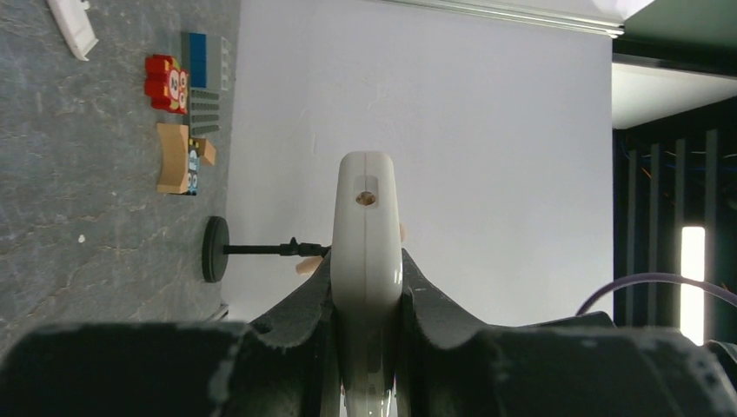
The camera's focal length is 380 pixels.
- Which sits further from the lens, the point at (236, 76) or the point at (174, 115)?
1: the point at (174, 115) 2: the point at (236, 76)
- 2
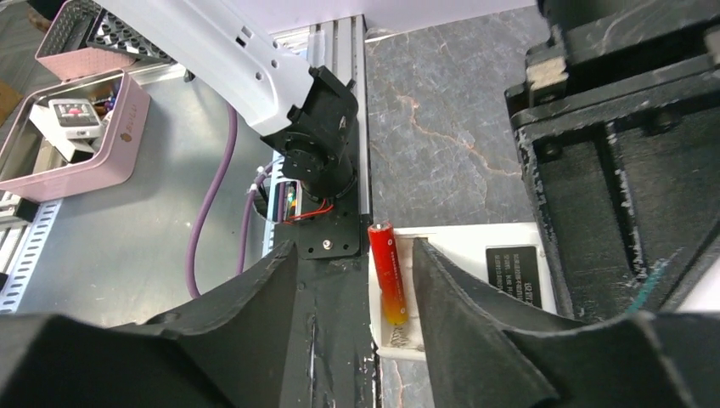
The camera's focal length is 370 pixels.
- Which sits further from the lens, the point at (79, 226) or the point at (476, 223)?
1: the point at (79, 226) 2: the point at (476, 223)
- 1
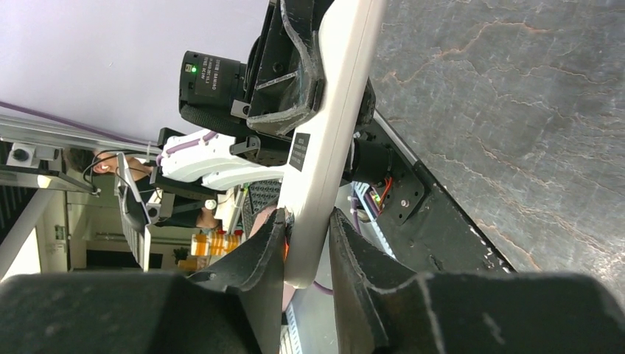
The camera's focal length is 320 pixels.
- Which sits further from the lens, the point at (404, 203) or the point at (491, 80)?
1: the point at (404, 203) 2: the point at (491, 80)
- 1
